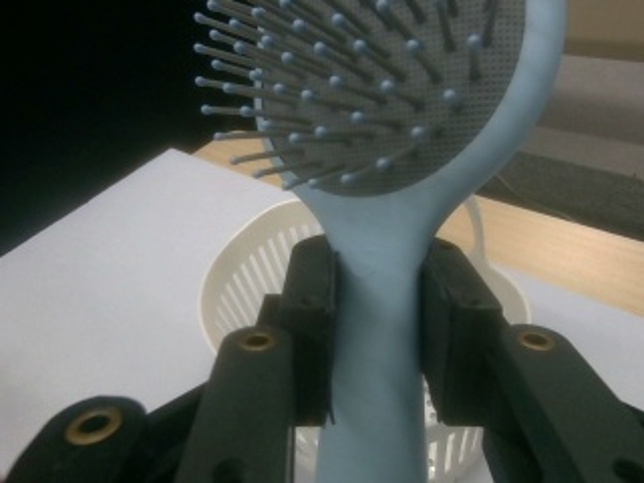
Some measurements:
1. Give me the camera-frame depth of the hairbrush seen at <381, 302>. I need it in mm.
89 millimeters
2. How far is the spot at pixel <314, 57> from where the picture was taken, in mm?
87 millimeters
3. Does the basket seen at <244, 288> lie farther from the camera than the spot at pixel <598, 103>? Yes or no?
No
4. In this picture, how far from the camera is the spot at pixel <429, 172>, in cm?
8.6 centimeters
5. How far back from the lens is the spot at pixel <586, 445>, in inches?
1.9 inches
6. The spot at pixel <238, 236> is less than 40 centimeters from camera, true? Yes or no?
Yes
